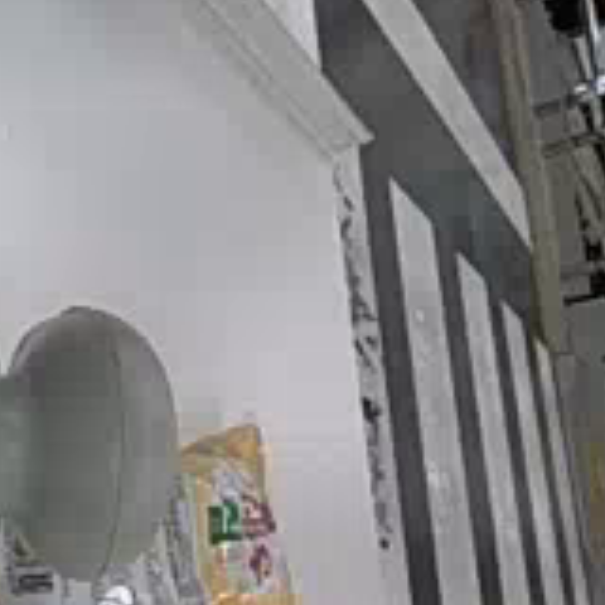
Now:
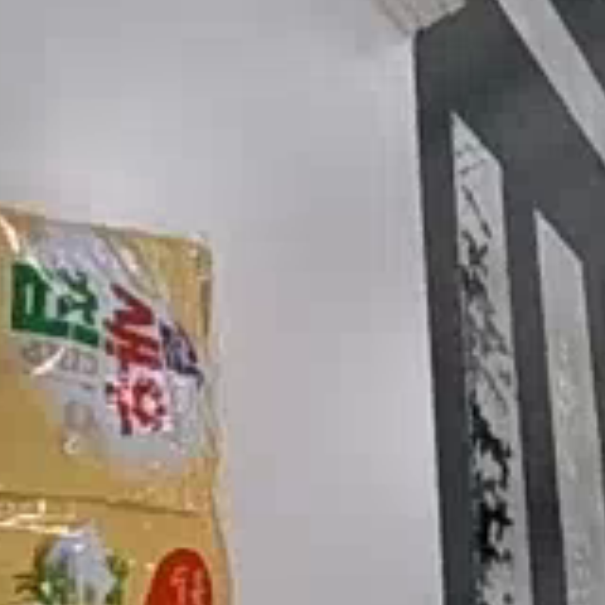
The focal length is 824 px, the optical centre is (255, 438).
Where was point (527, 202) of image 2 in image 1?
[382, 171]
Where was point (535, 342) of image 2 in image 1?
[395, 305]
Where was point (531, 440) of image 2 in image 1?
[396, 396]
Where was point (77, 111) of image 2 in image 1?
[158, 325]
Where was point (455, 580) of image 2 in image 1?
hidden
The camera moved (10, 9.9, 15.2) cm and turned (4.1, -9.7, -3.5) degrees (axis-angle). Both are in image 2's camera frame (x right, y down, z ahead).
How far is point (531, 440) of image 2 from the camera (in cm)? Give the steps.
In image 1: (396, 396)
Lens distortion: small
Without the rotation = (396, 396) rotated by (-4.1, 9.7, 3.5) degrees = (546, 468)
Shift in y = 468 - 440 = 28 px
Pixels from centre = 468 - 438 = 30 px
Depth = (focal length × move down - pixels from centre × move ahead) / shift = (824 × 9.9 - 30 × 15.2) / 28 = (8157.6 - 456) / 28 = 7701.6 / 28 = 275.1 cm
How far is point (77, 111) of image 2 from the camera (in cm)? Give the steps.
In image 1: (158, 325)
Lens distortion: small
Without the rotation = (158, 325) rotated by (-4.1, 9.7, 3.5) degrees = (303, 384)
Shift in y = 384 - 111 = 273 px
Pixels from centre = 384 - 438 = -54 px
Depth = (focal length × move down - pixels from centre × move ahead) / shift = (824 × 9.9 - (-54) × 15.2) / 273 = (8157.6 - (-820.8)) / 273 = 8978.4 / 273 = 32.9 cm
